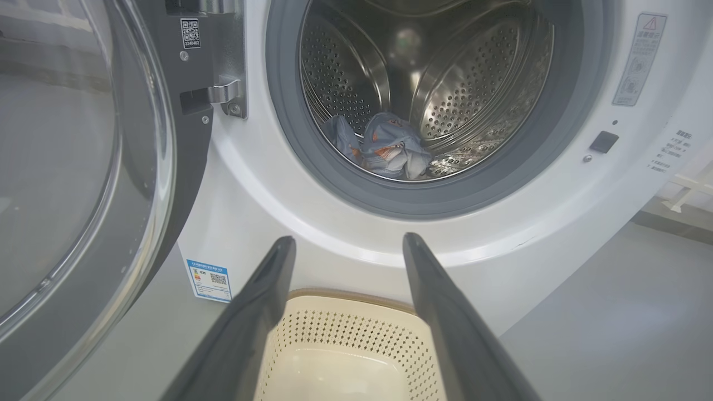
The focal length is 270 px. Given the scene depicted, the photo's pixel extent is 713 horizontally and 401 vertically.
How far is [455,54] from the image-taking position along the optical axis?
1.747 feet

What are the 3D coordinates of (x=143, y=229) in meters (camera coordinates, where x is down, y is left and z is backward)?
(0.018, 0.113, -0.143)

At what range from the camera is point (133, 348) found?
41.4 cm

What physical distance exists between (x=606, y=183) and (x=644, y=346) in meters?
0.67

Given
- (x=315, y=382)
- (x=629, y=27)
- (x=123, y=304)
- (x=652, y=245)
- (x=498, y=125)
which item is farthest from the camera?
(x=652, y=245)

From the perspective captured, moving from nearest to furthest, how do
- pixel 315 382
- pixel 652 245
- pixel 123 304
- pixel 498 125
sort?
1. pixel 123 304
2. pixel 315 382
3. pixel 498 125
4. pixel 652 245

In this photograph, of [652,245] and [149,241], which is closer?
[149,241]

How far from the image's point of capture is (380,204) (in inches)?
13.77

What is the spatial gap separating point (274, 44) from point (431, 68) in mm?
403

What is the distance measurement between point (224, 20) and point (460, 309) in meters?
0.26

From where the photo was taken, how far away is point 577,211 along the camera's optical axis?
0.31m

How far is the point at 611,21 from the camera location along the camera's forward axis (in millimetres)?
209

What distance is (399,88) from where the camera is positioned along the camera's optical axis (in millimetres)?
570

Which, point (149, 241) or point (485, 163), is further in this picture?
point (485, 163)

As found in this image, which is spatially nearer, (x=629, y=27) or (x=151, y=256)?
(x=151, y=256)

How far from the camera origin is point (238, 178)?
0.31 meters

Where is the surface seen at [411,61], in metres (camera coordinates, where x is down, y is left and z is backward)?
(-0.270, -0.116, -0.541)

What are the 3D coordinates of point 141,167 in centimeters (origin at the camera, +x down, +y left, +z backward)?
(-1.6, 12.1, -15.2)

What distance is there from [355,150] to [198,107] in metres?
0.26

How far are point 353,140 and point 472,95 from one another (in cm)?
30.4

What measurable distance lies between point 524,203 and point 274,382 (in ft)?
1.46

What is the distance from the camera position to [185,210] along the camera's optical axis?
25.5cm

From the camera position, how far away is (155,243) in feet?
0.47
